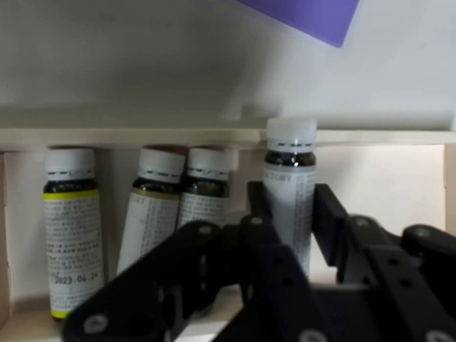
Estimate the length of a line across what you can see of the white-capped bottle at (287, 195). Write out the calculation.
True size ≈ 2.0 cm
Edges: (266, 194), (312, 198)
Size in the image = √((312 - 266)² + (198 - 194)²) = 46 px
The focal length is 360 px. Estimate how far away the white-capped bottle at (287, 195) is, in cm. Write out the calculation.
Depth = focal length · true size / size in the image = 360 · 2.0 / 46 = 15.7 cm
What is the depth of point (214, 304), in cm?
18.1
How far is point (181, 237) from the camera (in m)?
0.12
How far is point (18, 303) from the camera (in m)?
0.17
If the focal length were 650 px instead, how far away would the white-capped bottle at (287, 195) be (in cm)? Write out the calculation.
Depth = focal length · true size / size in the image = 650 · 2.0 / 46 = 28.3 cm
